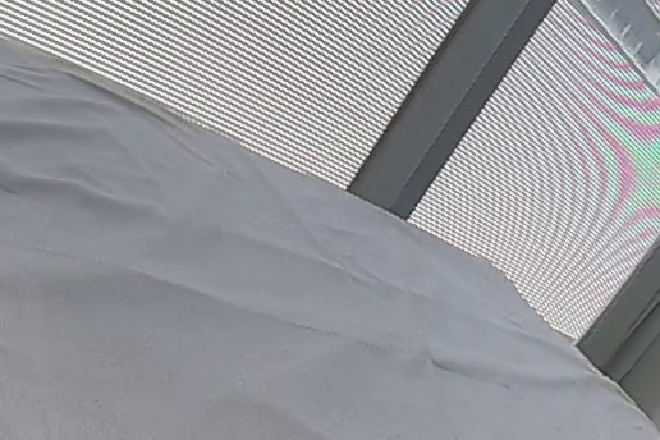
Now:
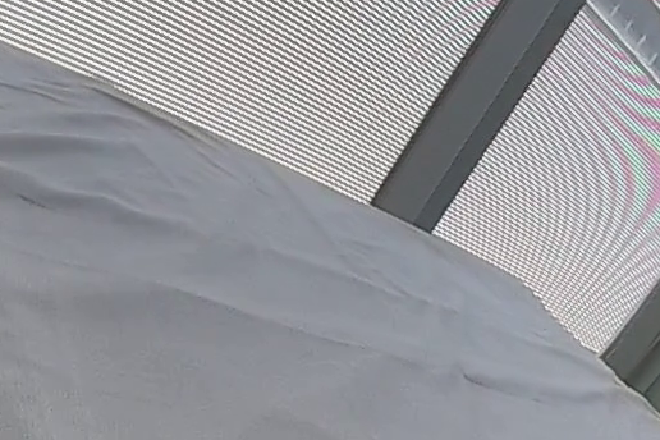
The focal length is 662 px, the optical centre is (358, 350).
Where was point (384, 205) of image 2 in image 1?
[360, 191]
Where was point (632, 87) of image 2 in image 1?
[613, 74]
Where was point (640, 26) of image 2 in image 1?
[624, 14]
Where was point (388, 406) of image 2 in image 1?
[352, 390]
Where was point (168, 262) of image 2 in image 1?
[135, 247]
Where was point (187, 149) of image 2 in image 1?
[161, 134]
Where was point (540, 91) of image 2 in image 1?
[517, 79]
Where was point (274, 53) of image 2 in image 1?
[251, 39]
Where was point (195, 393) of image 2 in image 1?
[156, 375]
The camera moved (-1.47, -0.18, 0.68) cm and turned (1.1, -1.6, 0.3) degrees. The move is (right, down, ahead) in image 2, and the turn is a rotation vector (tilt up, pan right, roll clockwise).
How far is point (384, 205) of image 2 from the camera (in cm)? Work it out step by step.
Match in image 1: (360, 191)
Lens distortion: small
Without the rotation = (360, 191) rotated by (-1.1, 1.6, -0.3) degrees = (378, 204)
Parallax in x = 378 - 384 = -6 px, too small to triangulate
Estimated depth ≈ 154.9 cm
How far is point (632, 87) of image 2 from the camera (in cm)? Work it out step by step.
Match in image 1: (613, 74)
Lens distortion: too large to triangulate
Estimated depth ≈ 155.7 cm
